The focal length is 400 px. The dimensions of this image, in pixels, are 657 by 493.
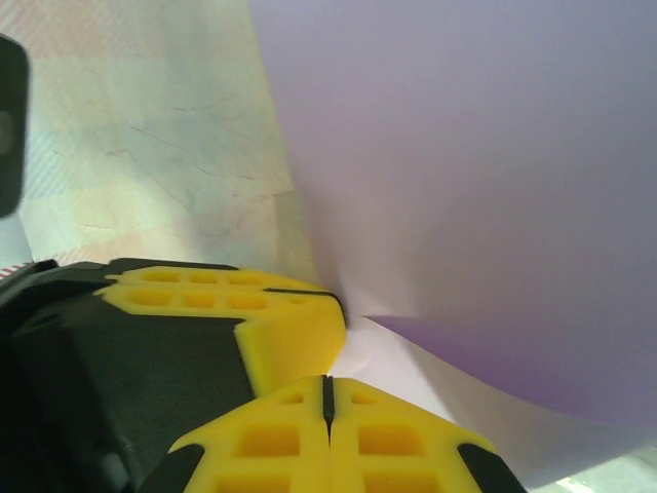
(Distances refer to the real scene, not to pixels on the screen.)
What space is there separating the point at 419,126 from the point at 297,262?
2.43 inches

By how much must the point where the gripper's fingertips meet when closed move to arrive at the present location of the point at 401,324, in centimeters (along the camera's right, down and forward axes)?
(2.0, -1.5, 1.6)

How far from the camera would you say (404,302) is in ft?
0.35

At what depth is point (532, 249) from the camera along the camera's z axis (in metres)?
0.08

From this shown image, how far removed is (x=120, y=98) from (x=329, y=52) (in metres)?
0.13

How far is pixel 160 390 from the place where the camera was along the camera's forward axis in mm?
87

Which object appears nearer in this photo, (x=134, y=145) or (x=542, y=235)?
(x=542, y=235)

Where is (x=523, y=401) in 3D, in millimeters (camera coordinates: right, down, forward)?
(45, 34, 90)

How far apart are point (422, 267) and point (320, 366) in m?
0.04

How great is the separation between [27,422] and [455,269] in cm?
9.9

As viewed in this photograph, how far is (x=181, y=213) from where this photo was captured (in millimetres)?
179

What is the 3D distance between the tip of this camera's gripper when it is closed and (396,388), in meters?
0.03

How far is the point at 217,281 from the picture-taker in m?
0.12

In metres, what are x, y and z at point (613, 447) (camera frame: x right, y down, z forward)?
(0.058, 0.040, 0.079)

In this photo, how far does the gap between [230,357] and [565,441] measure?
0.245 ft

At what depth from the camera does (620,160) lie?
2.54 inches

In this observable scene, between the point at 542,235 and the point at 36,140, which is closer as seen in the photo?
the point at 542,235

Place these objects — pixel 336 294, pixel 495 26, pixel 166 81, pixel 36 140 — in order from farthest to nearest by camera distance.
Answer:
pixel 36 140 → pixel 166 81 → pixel 336 294 → pixel 495 26

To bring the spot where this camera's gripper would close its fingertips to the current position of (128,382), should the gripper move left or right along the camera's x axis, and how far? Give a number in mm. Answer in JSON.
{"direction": "left", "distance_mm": 43}

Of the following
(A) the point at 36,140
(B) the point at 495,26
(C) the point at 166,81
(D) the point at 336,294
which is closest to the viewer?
(B) the point at 495,26

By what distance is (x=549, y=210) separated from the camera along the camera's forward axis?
0.243 feet

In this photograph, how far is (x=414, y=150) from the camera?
0.09m

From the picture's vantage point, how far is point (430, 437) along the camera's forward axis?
65 millimetres

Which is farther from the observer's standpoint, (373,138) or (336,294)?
(336,294)

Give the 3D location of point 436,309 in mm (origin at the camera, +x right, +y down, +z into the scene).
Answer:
(28, 15, 99)

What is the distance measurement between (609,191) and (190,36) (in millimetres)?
130

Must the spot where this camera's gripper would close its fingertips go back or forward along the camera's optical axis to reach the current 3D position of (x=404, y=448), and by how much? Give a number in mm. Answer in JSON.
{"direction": "back", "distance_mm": 22}
